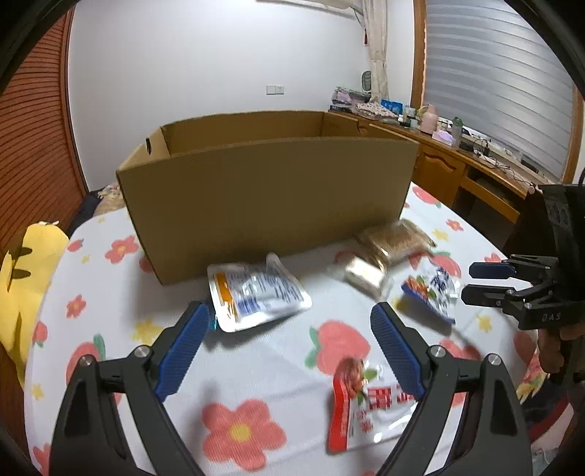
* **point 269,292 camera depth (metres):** 0.19
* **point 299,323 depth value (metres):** 0.18
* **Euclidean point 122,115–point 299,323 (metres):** 2.15
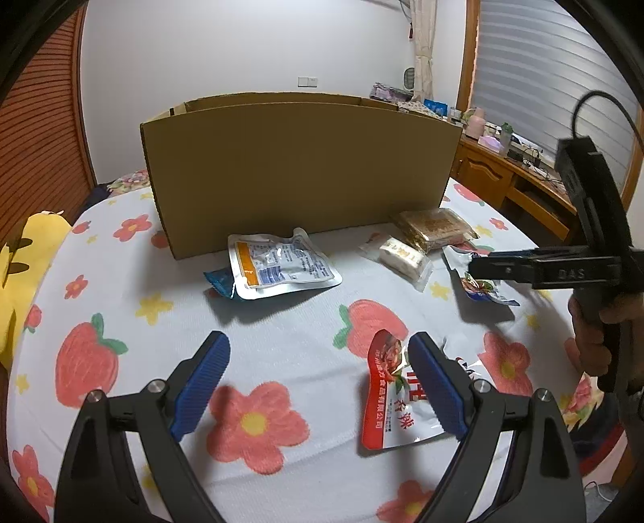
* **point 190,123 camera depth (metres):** 0.13
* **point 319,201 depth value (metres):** 0.21
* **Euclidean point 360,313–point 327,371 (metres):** 0.05
